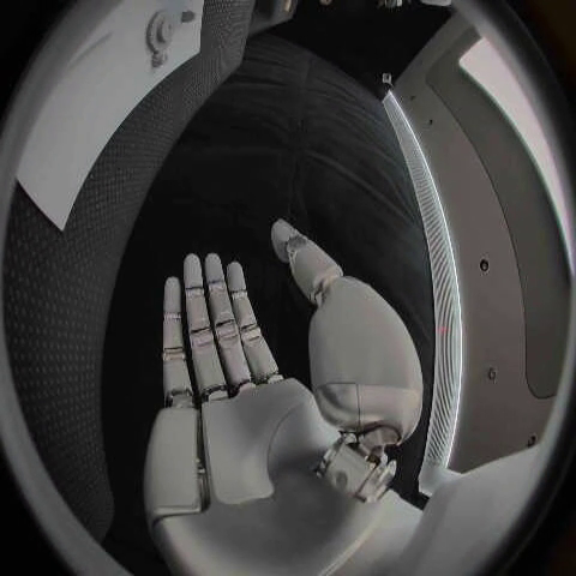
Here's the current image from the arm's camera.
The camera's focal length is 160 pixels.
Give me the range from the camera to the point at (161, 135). Maybe 21 centimeters.
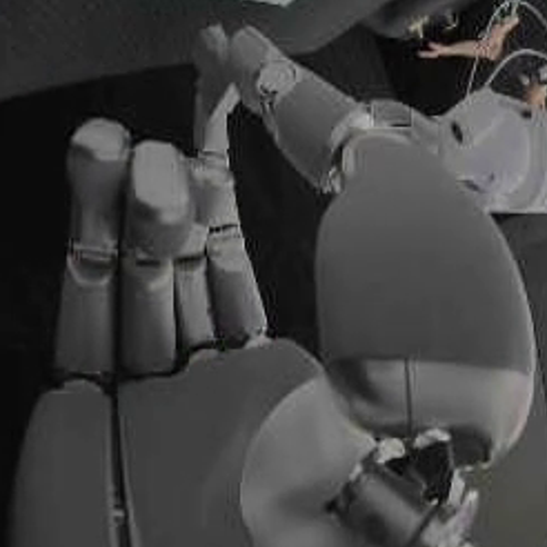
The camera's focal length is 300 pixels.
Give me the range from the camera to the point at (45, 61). Maybe 18 centimeters.
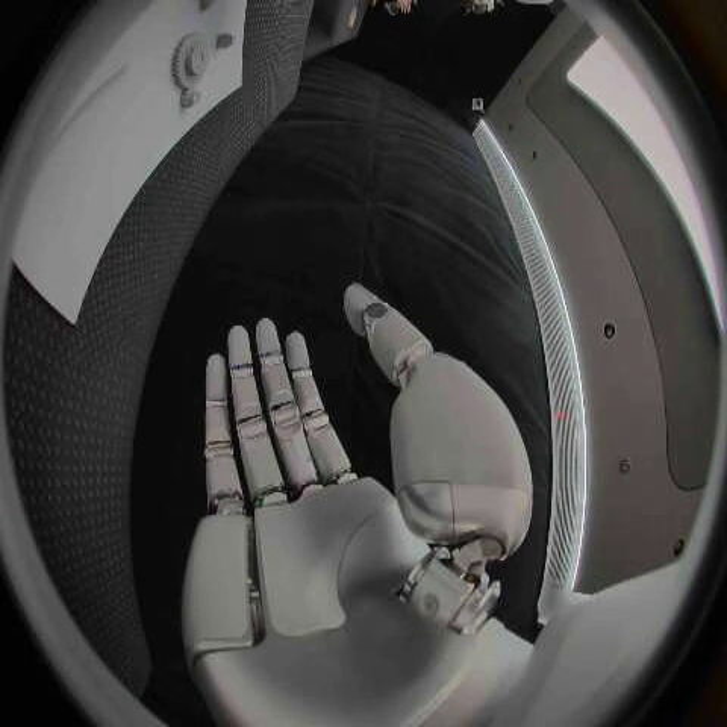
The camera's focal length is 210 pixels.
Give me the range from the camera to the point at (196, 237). Maybe 25 centimeters.
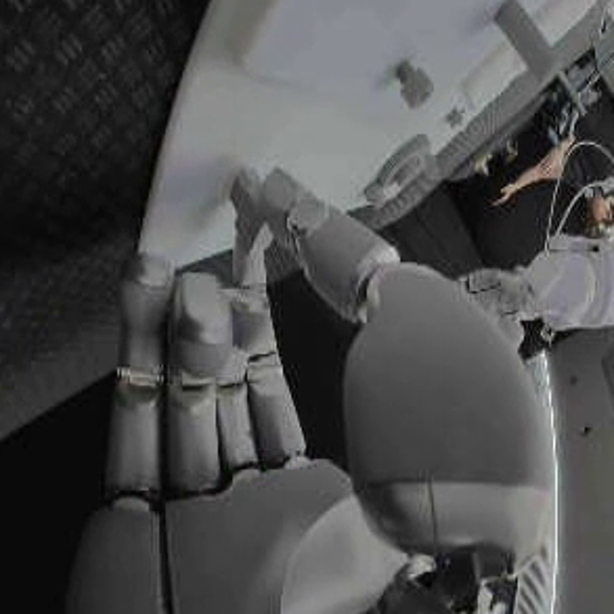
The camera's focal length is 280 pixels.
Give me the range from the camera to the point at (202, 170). Maybe 10 centimeters.
